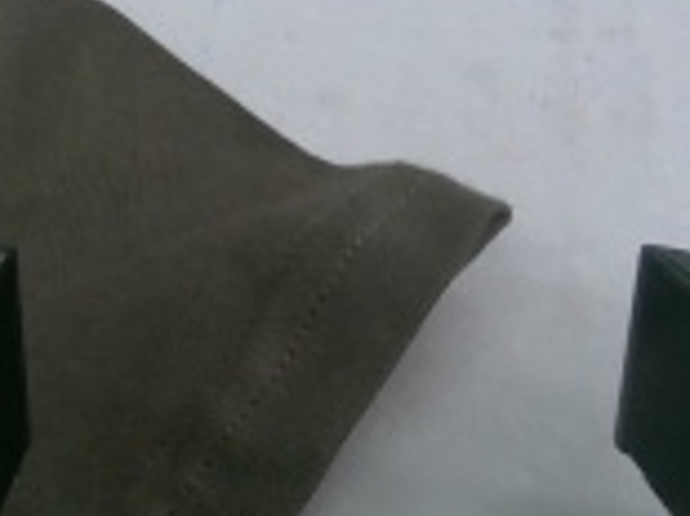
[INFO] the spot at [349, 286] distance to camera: 0.124 m
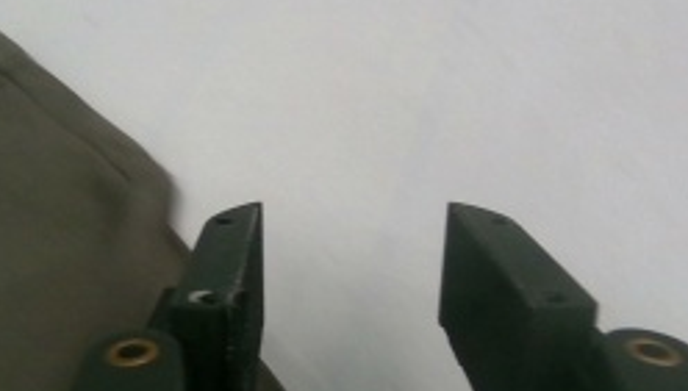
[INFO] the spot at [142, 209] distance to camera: 0.151 m
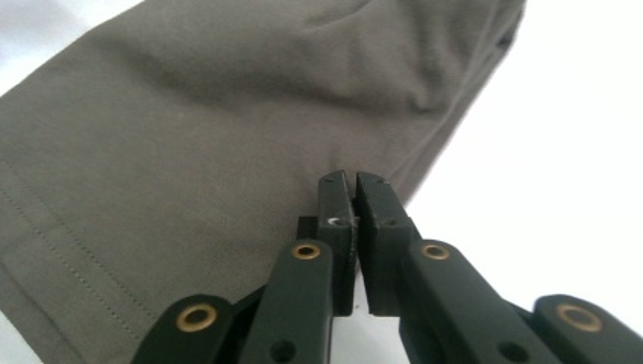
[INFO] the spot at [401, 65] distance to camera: 0.124 m
